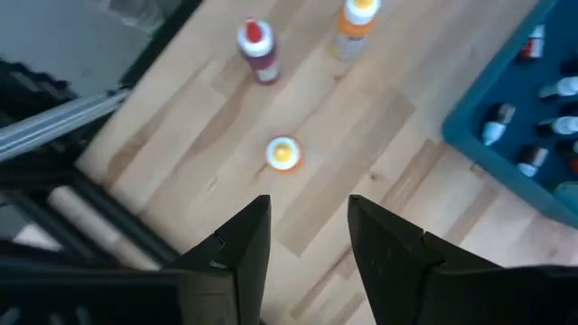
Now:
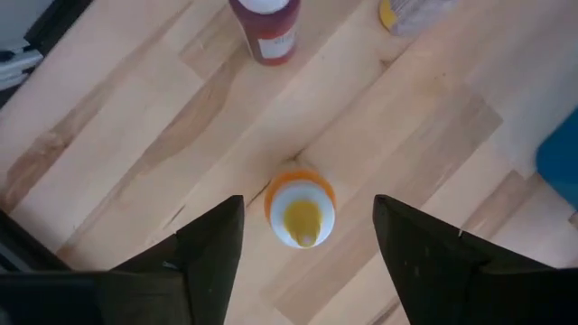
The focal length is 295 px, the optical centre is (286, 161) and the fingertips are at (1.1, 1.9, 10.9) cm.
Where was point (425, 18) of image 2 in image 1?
[359, 48]
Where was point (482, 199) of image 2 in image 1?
[410, 159]
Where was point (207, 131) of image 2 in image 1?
[229, 129]
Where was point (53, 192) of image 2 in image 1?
[135, 176]
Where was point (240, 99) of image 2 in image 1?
[249, 108]
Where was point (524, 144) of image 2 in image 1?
[432, 122]
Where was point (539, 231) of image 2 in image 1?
[451, 179]
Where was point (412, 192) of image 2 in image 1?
[363, 157]
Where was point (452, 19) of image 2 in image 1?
[378, 47]
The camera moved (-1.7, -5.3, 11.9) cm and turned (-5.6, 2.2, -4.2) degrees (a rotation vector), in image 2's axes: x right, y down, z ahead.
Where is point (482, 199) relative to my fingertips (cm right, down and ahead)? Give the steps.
Match in image 1: (410, 159)
Lens distortion: small
Corrected for the turn = (410, 159) rotated by (5.6, -2.2, 4.2) degrees = (398, 139)
Parallax in x = 398 - 482 = -84 px
Pixels from centre = 398 - 286 = 112 px
Depth = (focal length × move right - pixels from centre × move ahead) / parallax = (295 × (-1.7) - 112 × 11.9) / (-84) = (-501.5 - 1332.8) / (-84) = -1834.3 / (-84) = 21.8 cm
Right of the camera ≈ 14.7 cm
Down from the camera ≈ 2.8 cm
Offset = (right, down, depth) - fingertips = (14.7, 2.8, 21.8) - (1.1, 1.9, 10.9) = (13.6, 0.9, 10.9) cm
Is that point where the fingertips would close? no
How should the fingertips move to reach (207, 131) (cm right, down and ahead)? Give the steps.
Match in image 1: (229, 129)
Lens distortion: small
Corrected for the turn = (229, 129) rotated by (5.6, -2.2, 4.2) degrees = (220, 94)
Parallax in y = 94 - 131 = -37 px
Pixels from centre = 94 - 161 = -67 px
Depth = (focal length × move down - pixels from centre × move ahead) / parallax = (295 × (-5.3) - (-67) × 11.9) / (-37) = (-1563.5 - (-797.3)) / (-37) = -766.2 / (-37) = 20.7 cm
Right of the camera = (x - centre x) × depth / focal length = (207 - 286) × 20.7 / 295 = -5.5 cm
Down from the camera = (y - centre y) × depth / focal length = (131 - 161) × 20.7 / 295 = -2.1 cm
Offset = (right, down, depth) - fingertips = (-5.5, -2.1, 20.7) - (1.1, 1.9, 10.9) = (-6.6, -4.0, 9.8) cm
Is that point where the fingertips would close? no
